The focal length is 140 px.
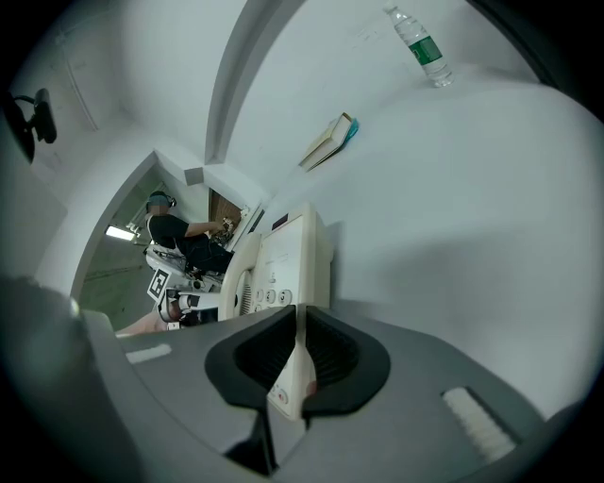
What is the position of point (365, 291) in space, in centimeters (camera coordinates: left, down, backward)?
(-6.3, 5.2, -12.8)

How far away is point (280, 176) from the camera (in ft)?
4.029

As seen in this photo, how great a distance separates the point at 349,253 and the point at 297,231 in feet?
0.244

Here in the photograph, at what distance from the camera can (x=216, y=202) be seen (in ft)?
7.899

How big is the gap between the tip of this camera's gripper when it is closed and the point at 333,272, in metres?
0.086

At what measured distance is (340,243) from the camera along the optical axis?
194 millimetres

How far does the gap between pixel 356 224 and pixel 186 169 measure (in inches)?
69.05

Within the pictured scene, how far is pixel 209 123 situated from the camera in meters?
0.815

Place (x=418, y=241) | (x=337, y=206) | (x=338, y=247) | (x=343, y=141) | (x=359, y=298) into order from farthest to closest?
(x=343, y=141) → (x=337, y=206) → (x=338, y=247) → (x=359, y=298) → (x=418, y=241)

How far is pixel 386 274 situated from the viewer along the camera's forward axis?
0.120 meters

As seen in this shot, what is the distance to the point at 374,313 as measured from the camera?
109 mm

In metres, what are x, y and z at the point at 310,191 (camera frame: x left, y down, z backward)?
(-0.027, -0.135, -0.405)

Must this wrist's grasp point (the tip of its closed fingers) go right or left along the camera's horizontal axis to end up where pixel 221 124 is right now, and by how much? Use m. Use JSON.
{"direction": "left", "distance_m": 0.665}

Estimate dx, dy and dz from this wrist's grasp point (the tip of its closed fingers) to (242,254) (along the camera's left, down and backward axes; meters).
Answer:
(0.064, -0.034, -0.058)

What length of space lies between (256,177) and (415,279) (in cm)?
157.0

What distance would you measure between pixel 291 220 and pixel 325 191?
0.202 m

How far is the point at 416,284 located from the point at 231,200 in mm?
1925

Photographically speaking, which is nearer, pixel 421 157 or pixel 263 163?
pixel 421 157

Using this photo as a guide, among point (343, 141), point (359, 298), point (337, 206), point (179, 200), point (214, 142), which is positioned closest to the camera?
point (359, 298)

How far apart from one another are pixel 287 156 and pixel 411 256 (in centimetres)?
113.0

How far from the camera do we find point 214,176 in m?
1.342

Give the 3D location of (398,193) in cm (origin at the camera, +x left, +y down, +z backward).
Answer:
(-12.1, -5.5, -15.3)

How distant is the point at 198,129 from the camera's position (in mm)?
881

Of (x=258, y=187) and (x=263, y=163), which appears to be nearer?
(x=263, y=163)

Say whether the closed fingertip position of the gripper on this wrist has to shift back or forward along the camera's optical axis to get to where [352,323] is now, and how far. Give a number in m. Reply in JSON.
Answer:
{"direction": "back", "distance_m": 0.033}

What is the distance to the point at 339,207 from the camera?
0.245 metres
